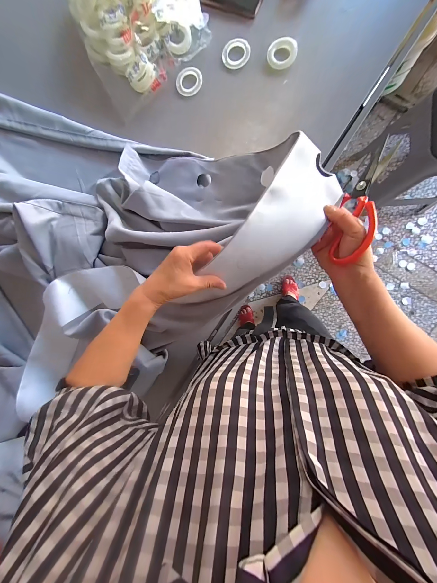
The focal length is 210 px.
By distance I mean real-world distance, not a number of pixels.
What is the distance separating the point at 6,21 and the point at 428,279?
2.267 metres

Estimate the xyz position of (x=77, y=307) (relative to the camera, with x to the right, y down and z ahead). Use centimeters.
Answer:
(-34.9, 4.0, 52.6)

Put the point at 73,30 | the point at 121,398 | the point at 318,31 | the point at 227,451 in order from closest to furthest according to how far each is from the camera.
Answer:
the point at 227,451
the point at 121,398
the point at 318,31
the point at 73,30

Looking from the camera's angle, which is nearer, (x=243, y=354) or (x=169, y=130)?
(x=243, y=354)

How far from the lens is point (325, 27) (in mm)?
517

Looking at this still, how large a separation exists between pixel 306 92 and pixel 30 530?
2.845 ft

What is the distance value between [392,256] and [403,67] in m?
0.931

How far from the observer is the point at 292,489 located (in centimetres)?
15.3

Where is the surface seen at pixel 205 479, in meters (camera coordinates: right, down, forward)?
(-0.011, 0.153, 0.173)

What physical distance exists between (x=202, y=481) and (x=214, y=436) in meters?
0.033

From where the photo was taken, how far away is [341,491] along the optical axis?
0.155m

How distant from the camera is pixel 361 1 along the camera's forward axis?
495 mm

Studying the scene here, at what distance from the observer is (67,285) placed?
0.514 metres

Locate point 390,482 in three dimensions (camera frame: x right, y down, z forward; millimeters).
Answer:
(126, 140, 156)

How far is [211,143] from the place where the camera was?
57.9 centimetres

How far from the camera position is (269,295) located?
1371 millimetres

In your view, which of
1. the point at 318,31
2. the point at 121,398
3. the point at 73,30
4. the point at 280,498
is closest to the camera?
the point at 280,498

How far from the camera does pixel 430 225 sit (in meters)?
1.234

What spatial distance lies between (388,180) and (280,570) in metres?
1.336

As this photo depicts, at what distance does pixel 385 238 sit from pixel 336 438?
1.477 m

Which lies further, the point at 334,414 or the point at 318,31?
the point at 318,31

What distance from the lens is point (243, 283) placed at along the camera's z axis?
38.2 cm
